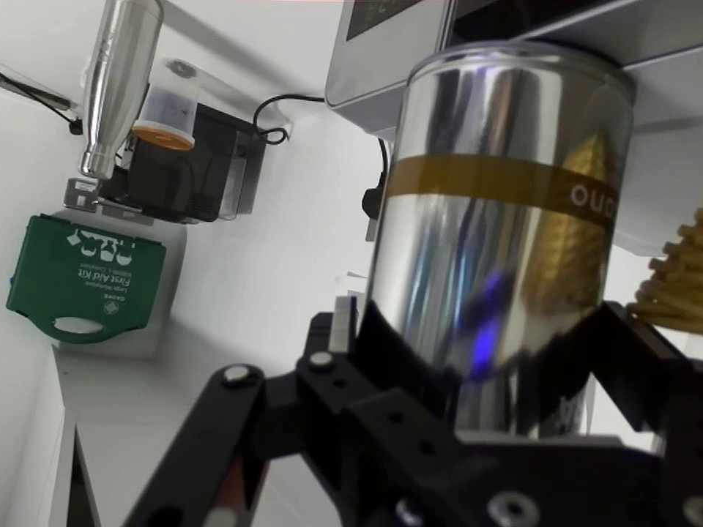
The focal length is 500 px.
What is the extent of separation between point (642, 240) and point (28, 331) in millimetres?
1605

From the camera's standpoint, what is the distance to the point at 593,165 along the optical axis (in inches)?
5.21

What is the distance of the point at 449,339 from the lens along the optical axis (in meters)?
0.131

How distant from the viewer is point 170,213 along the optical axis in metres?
1.090

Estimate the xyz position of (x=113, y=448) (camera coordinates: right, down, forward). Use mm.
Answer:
(-398, 310, 845)

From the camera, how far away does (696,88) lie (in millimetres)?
139

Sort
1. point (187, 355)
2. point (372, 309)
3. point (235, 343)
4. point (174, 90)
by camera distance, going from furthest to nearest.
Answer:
point (187, 355) → point (235, 343) → point (174, 90) → point (372, 309)

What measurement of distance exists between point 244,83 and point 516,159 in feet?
2.899

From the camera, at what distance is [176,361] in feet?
4.672

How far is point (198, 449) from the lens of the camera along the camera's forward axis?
9.2 cm

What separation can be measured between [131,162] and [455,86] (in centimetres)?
101.6

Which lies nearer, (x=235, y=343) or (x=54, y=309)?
(x=235, y=343)

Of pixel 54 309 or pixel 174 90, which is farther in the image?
pixel 54 309

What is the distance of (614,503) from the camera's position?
7.7 centimetres

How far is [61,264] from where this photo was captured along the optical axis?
1.394m

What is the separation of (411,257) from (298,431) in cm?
5.5

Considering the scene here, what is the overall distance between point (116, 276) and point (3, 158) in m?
0.434

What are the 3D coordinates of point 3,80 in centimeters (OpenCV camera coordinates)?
(-83.8, -44.1, 121.8)

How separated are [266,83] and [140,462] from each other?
2.206ft

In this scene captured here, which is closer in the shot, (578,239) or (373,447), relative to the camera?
(373,447)

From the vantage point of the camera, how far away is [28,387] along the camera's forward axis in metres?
1.463

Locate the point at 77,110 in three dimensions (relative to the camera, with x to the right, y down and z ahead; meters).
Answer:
(-0.748, -0.419, 1.377)

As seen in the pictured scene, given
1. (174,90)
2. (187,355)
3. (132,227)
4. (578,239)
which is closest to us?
(578,239)
